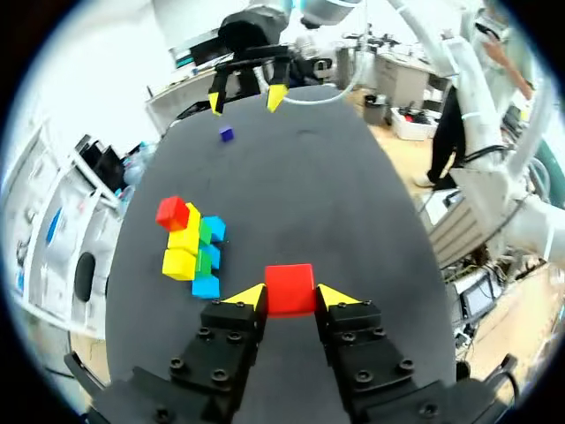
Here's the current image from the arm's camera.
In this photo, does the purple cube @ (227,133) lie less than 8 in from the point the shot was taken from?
nope

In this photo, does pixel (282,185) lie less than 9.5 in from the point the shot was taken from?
nope

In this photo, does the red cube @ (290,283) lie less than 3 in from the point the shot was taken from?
nope

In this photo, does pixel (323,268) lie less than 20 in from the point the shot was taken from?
yep

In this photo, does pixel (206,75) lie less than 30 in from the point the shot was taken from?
nope

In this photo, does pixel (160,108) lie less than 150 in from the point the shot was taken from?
yep

